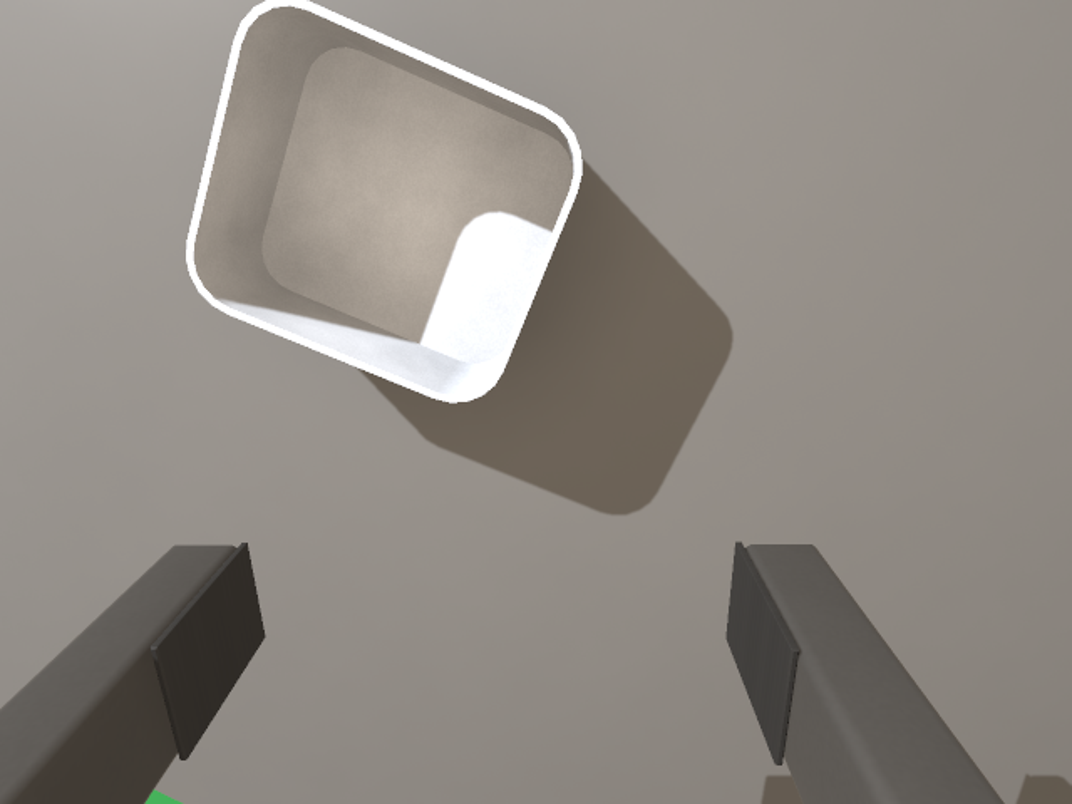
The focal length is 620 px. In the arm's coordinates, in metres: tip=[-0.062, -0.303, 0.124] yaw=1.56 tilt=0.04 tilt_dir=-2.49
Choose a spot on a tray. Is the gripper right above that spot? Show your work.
Tray: pixel (377, 201)
Going straight down, the gripper lands at: (531, 397)
Offset right in the image ≈ -0.049 m
Offset up in the image ≈ 0.067 m
Image right, in the arm's axes = (cos(yaw), sin(yaw)) = (cos(1.56), sin(1.56)) = (0.011, 1.000)
Image up, in the arm's axes = (-sin(yaw), cos(yaw)) = (-1.000, 0.011)
Move = offset right × image right + offset up × image up = -0.049 × (0.011, 1.000) + 0.067 × (-1.000, 0.011) = (-0.068, -0.048) m
Goal = tip + move = (-0.062, -0.303) + (-0.068, -0.048) = (-0.130, -0.351) m
Length of the move = √((-0.068)² + (-0.048)²) = 0.083 m
Lined up (within 0.02 m)? 0.083 ≥ 0.02, so no
